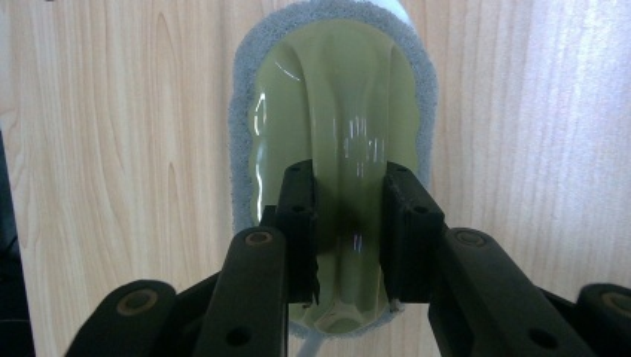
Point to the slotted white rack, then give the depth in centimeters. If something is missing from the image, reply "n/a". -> n/a
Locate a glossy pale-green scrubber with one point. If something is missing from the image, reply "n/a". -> 335,95
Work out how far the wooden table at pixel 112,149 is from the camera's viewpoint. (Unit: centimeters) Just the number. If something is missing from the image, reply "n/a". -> 24.0
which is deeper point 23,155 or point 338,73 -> point 23,155
